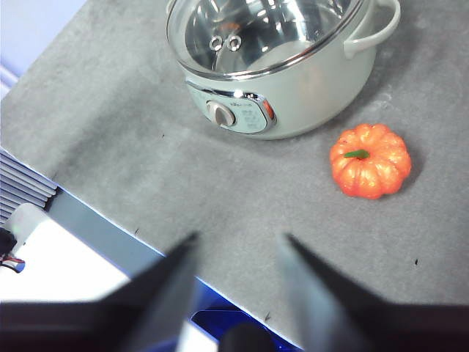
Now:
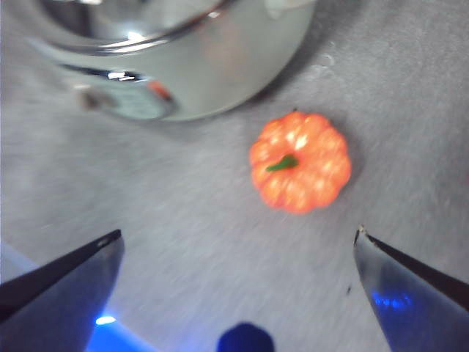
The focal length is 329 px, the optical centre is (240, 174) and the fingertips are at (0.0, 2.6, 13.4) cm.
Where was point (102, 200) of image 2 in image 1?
[212, 199]
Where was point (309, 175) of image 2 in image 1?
[378, 163]
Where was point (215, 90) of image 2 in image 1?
[303, 110]
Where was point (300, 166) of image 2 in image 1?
[371, 157]
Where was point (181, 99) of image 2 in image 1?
[279, 116]
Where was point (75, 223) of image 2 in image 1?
[190, 216]
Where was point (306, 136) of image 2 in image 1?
[374, 137]
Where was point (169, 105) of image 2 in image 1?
[270, 120]
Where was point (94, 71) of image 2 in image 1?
[226, 93]
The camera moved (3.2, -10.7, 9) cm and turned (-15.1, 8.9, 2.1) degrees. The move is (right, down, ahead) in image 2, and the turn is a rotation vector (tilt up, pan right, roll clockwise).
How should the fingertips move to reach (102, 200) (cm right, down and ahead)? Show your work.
Same point in image 1: (212, 199)
Lens distortion: small
Without the rotation = (212, 199) rotated by (15.1, -8.9, -2.1) degrees = (158, 113)
Parallax in y = 113 - 200 = -87 px
Pixels from centre = 113 - 174 = -61 px
Depth = (focal length * move down - pixels from centre * move ahead) / parallax = (329 * (-10.7) - (-61) * 9) / (-87) = (-3520.3 - (-549)) / (-87) = -2971.3 / (-87) = 34.2 cm
Right of the camera: about -14.1 cm
Down from the camera: about 2.6 cm
Offset = (right, down, depth) - fingertips = (-14.1, 2.6, 34.2) - (0.0, 2.6, 13.4) = (-14.1, 0.0, 20.8) cm
Is that point where the fingertips would close? no
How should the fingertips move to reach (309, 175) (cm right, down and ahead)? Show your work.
Same point in image 1: (378, 163)
Lens distortion: small
Without the rotation = (378, 163) rotated by (15.1, -8.9, -2.1) degrees = (324, 72)
Parallax in y = 72 - 175 = -103 px
Pixels from centre = 72 - 174 = -102 px
Depth = (focal length * move down - pixels from centre * move ahead) / parallax = (329 * (-10.7) - (-102) * 9) / (-103) = (-3520.3 - (-918)) / (-103) = -2602.3 / (-103) = 25.3 cm
Right of the camera = (x - centre x) * depth / focal length = (309 - 240) * 25.3 / 329 = 5.3 cm
Down from the camera = (y - centre y) * depth / focal length = (175 - 174) * 25.3 / 329 = 0.1 cm
Offset = (right, down, depth) - fingertips = (5.3, 0.1, 25.3) - (0.0, 2.6, 13.4) = (5.3, -2.5, 11.9) cm
Is that point where the fingertips would close? no
